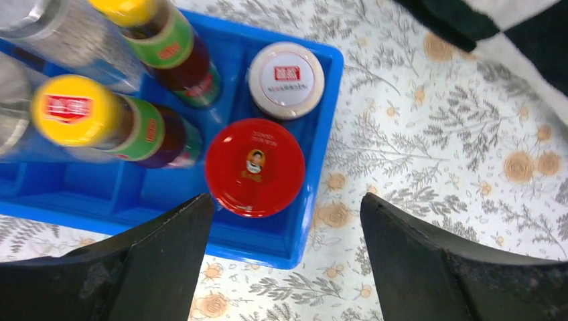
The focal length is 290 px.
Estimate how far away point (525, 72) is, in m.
0.302
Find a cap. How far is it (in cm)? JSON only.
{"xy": [78, 112], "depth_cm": 12.9}
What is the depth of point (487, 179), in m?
0.356
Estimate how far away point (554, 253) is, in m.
0.363
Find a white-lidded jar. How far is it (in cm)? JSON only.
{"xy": [287, 78], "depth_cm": 23.3}
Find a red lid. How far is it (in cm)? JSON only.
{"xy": [255, 166], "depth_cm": 19.0}
